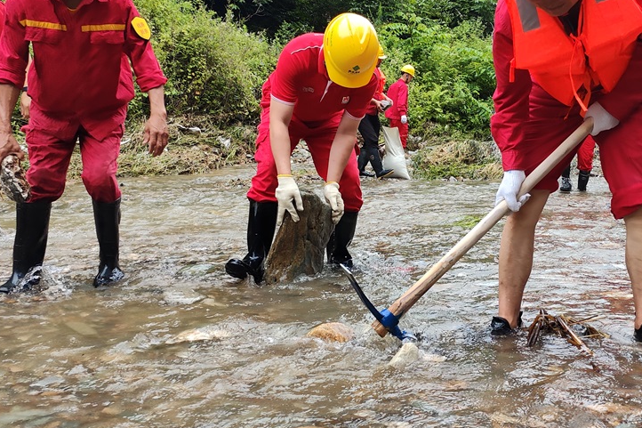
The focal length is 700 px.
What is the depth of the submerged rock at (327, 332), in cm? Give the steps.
Opposite edges: (307, 332), (354, 334)
Actual size ≈ 19.1 cm
Apparent size = √((354 - 307)² + (334 - 332)²) = 47 px
Depth = focal length × actual size / apparent size = 700 × 19.1 / 47 = 284.5 cm
